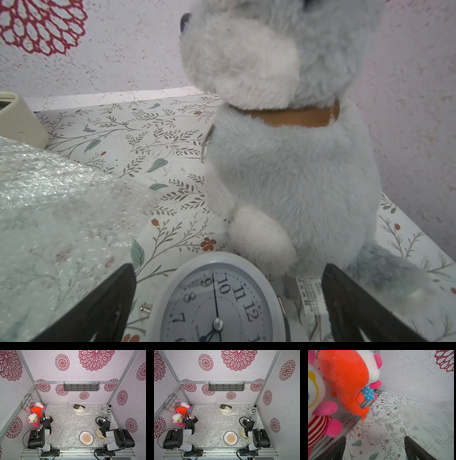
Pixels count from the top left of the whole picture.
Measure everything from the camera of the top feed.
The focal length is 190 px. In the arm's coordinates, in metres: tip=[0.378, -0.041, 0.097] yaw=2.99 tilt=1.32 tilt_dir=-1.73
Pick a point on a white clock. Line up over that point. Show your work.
White clock: pixel (218, 304)
Where the gripper would land: (229, 308)
Offset right in the picture ≈ -0.007 m
Offset up in the picture ≈ 0.002 m
Picture right, in the arm's axes = (cos(yaw), sin(yaw)) = (cos(2.99), sin(2.99)) = (-0.989, 0.151)
Picture up, in the arm's axes = (-sin(yaw), cos(yaw)) = (-0.151, -0.989)
Move = offset right × picture right + offset up × picture up = -0.007 × (-0.989, 0.151) + 0.002 × (-0.151, -0.989) = (0.007, -0.003) m
New position = tip + move = (0.378, -0.041) + (0.007, -0.003) = (0.385, -0.044) m
Distance to move = √(0.007² + (-0.003)²) = 0.008 m
Lined up before the move (within 0.02 m)? 0.008 < 0.02, so yes
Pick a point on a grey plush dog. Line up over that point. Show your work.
Grey plush dog: pixel (284, 176)
Where the gripper would land: (229, 308)
Offset right in the picture ≈ 0.034 m
Offset up in the picture ≈ 0.050 m
Picture right, in the arm's axes = (cos(yaw), sin(yaw)) = (cos(2.99), sin(2.99)) = (-0.989, 0.151)
Picture up, in the arm's axes = (-sin(yaw), cos(yaw)) = (-0.151, -0.989)
Move = offset right × picture right + offset up × picture up = 0.034 × (-0.989, 0.151) + 0.050 × (-0.151, -0.989) = (-0.041, -0.044) m
New position = tip + move = (0.378, -0.041) + (-0.041, -0.044) = (0.337, -0.085) m
Distance to move = √((-0.041)² + (-0.044)²) = 0.060 m
Lined up before the move (within 0.02 m)? 0.060 ≥ 0.02, so no
